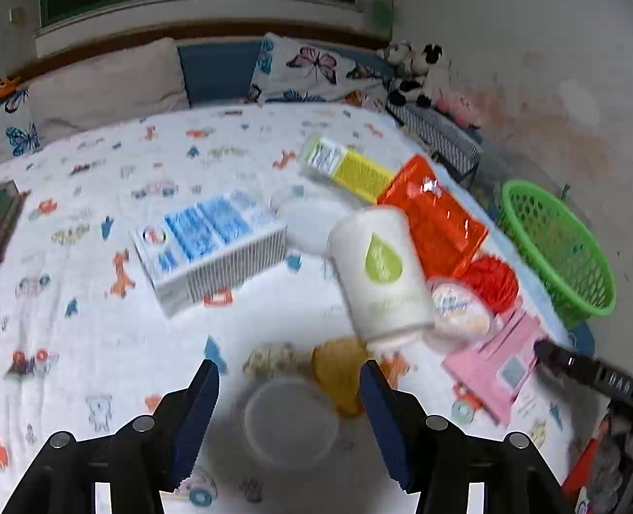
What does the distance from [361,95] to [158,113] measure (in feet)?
2.801

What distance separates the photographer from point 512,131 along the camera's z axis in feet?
3.423

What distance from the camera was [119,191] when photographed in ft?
1.012

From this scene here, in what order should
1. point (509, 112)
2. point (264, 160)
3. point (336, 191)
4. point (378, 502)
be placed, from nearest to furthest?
point (378, 502) < point (336, 191) < point (264, 160) < point (509, 112)

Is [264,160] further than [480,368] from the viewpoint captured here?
Yes

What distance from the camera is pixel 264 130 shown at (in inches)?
18.22

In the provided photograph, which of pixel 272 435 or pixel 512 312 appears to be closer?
pixel 272 435

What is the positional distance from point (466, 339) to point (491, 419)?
8.2 cm

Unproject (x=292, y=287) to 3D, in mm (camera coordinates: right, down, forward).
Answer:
(-20, 26, 255)

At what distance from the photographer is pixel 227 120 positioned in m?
0.474

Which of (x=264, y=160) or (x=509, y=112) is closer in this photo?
(x=264, y=160)

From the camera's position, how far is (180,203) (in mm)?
306

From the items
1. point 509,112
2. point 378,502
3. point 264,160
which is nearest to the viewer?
point 378,502

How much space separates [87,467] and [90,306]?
0.207 metres

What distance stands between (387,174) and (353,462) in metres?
0.266

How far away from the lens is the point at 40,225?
9.97 inches

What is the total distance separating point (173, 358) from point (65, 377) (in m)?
0.096

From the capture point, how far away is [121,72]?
0.827 m

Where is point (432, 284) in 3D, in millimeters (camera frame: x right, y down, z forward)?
(96, 20, 234)

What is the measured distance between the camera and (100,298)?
0.690 ft

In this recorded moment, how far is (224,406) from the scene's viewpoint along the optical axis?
17.7cm

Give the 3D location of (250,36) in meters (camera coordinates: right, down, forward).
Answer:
(-0.287, -1.115, 1.185)

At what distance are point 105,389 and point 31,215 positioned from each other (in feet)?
0.949
